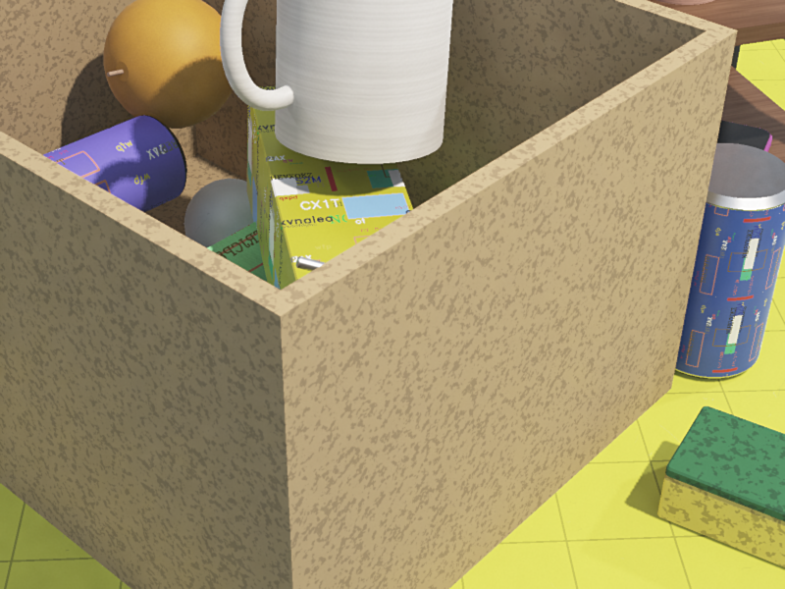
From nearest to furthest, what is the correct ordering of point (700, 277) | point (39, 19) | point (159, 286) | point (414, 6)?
1. point (159, 286)
2. point (414, 6)
3. point (700, 277)
4. point (39, 19)

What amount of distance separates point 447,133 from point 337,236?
0.502ft

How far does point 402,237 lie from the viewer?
0.469 m

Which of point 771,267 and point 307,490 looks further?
point 771,267

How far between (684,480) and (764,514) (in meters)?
0.041

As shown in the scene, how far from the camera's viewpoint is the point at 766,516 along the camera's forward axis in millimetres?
624

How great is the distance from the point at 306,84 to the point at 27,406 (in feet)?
0.656

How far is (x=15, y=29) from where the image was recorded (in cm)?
77.8

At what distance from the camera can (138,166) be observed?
0.745 meters

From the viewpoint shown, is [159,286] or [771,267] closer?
[159,286]

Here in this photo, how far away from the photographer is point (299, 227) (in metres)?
0.636

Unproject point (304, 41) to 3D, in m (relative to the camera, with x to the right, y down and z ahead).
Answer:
(-0.042, -0.120, 0.618)

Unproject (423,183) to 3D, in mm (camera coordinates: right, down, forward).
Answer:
(19, -68, 792)

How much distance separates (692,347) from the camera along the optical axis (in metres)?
0.735

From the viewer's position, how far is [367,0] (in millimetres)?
600

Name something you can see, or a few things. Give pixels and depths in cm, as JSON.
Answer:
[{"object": "can", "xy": [734, 263], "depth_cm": 69.7}]

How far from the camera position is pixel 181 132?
0.918 metres

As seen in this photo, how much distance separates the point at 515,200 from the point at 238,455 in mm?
147
